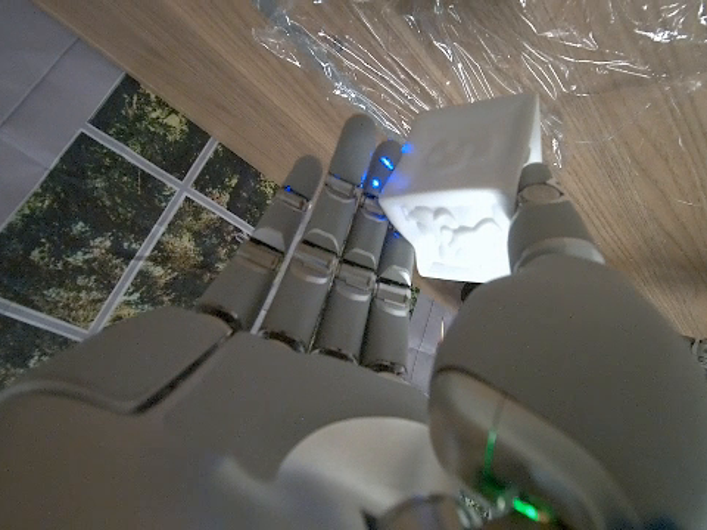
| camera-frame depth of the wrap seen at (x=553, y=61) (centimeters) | 20.1 |
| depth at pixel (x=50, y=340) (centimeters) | 38.6 |
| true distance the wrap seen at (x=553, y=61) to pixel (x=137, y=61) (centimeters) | 43.5 |
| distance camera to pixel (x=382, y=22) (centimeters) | 23.2 |
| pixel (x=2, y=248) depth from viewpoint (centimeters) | 37.7 |
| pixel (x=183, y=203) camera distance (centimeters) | 46.4 |
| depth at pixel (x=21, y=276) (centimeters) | 38.0 |
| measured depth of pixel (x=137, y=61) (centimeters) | 40.6 |
